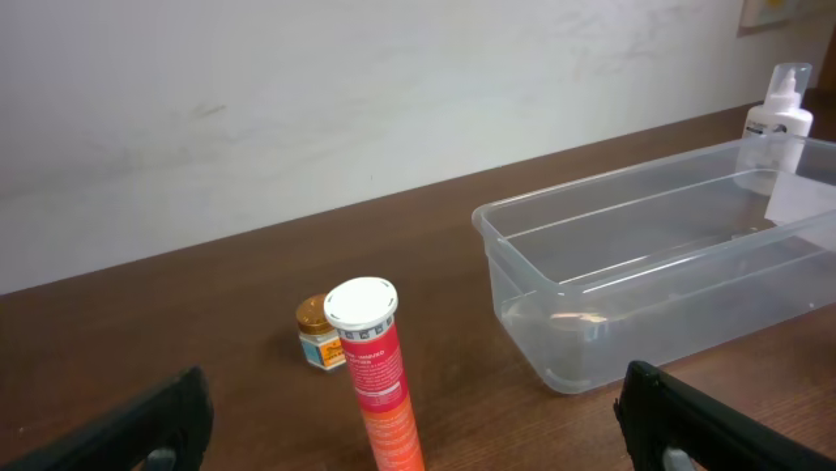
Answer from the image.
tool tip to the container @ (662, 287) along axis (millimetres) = 141
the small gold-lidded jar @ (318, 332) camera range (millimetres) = 330
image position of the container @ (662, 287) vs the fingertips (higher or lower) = higher
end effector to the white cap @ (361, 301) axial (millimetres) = 83
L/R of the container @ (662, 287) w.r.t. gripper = right
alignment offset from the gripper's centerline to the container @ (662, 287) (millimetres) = 145 to the right; 65 down
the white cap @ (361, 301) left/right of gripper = left
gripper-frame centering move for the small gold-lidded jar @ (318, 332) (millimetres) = 78 to the left; 141 down
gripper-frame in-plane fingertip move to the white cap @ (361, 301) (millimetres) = 24 to the left; 35 down
